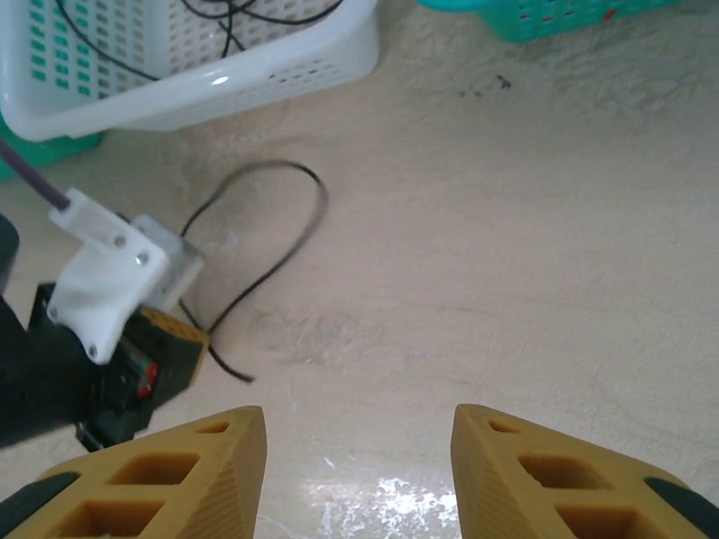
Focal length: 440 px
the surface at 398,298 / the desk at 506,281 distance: 0.07 m
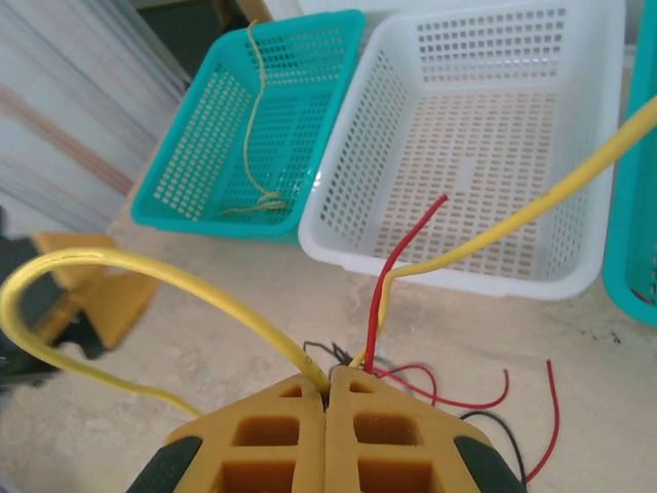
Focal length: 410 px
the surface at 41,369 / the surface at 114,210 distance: 0.62 m
